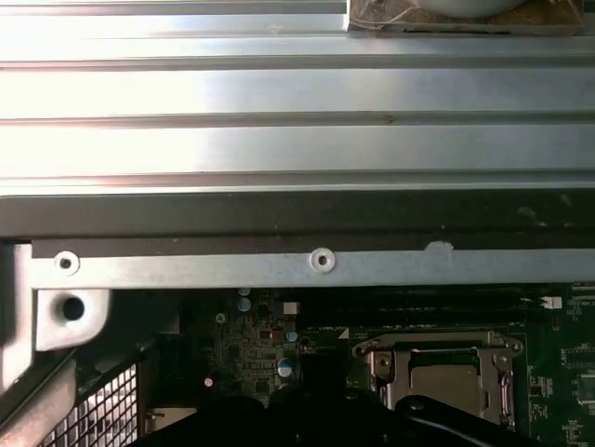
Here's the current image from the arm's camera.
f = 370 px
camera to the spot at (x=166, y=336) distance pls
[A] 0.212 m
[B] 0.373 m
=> A
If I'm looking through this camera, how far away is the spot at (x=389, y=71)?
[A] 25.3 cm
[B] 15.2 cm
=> A
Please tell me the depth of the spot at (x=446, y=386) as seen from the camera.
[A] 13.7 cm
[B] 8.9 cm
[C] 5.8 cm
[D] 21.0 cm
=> D
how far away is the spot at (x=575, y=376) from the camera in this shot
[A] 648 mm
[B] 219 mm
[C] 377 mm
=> B
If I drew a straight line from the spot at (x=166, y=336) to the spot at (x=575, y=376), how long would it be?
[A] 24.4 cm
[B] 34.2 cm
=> A
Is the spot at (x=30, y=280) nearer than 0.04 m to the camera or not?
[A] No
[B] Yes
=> A
